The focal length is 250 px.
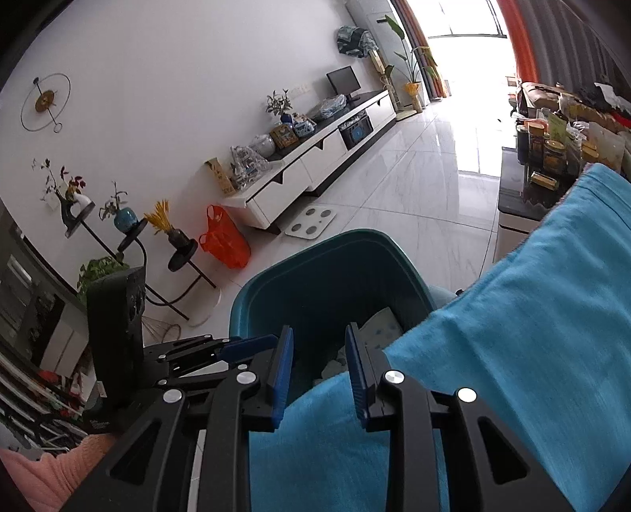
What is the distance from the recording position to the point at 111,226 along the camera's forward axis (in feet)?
3.536

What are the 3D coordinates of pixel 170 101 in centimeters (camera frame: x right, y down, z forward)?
(-95.0, -104.3, 115.9)

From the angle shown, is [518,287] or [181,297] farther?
[181,297]

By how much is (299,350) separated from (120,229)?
1.260 m

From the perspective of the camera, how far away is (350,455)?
0.286 ft

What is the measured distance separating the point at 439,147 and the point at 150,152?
211.9 centimetres

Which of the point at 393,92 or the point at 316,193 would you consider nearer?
the point at 316,193

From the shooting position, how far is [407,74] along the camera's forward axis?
2.224 m

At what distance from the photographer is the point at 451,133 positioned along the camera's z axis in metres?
1.807

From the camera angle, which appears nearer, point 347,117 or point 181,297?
point 181,297

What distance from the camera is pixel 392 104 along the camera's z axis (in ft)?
7.464

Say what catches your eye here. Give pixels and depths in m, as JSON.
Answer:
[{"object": "bin", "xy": [315, 276], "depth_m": 0.302}, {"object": "orange bag", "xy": [223, 240], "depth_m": 1.440}, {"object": "white TV cabinet", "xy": [315, 173], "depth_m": 1.720}]

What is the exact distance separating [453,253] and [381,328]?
0.867 m

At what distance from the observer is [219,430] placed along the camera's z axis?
51 mm

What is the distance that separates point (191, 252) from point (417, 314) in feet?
4.505

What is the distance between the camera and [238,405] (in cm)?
6.2

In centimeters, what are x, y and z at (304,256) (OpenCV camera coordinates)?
(-1.4, 0.1, 29.3)

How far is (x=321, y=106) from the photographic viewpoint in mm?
1954
